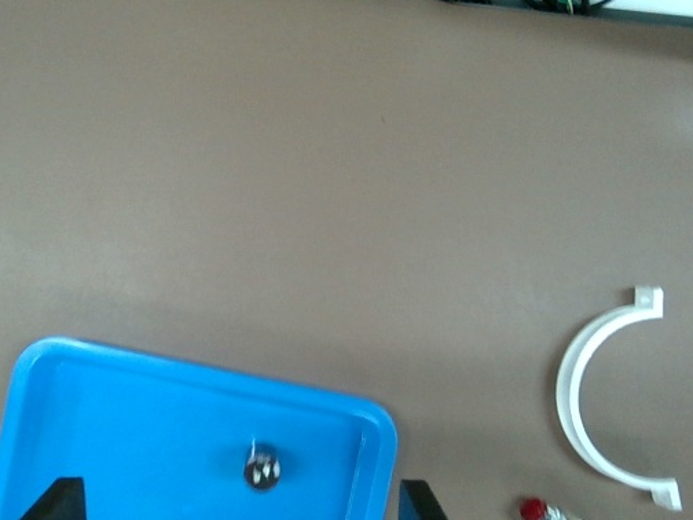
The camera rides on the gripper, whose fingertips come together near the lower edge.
How do I reposition the tool tip sideways and up or down so it's aimed at the white curved strip?

12 inches to the right and 1 inch up

Looking down the gripper's axis, how far ahead of the tips is the white curved strip?

12 inches

